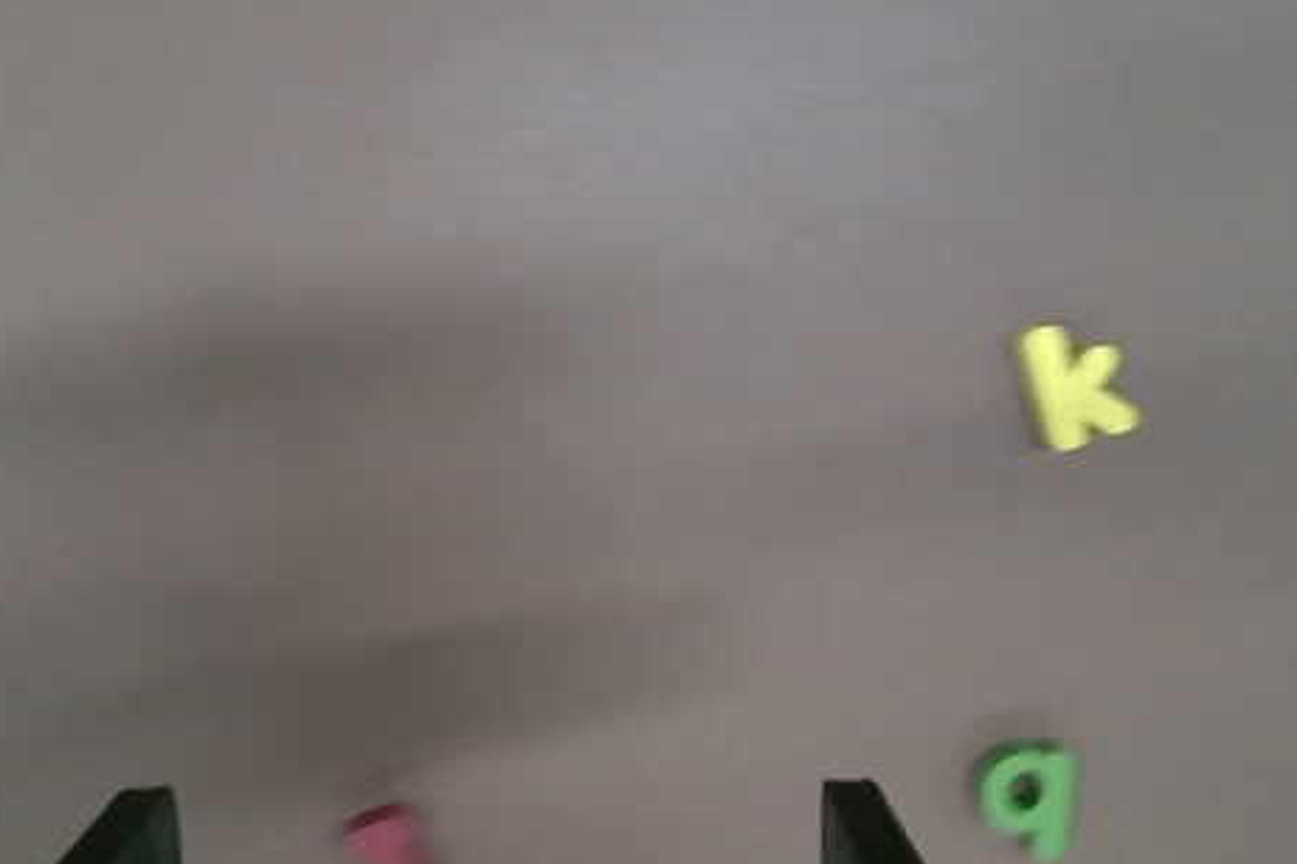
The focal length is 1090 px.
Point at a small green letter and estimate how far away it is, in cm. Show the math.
Position in the image: (1028, 778)
Edges: (980, 794), (1070, 807)
Span in the image = √((1070 − 980)² + (807 − 794)²) = 91 px
Actual span ≈ 2.6 cm
Distance = focal length × actual span / span in the image = 1090 × 2.6 / 91 = 31.1 cm
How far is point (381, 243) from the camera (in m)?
0.269
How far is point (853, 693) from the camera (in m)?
0.295
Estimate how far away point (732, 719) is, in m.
0.294
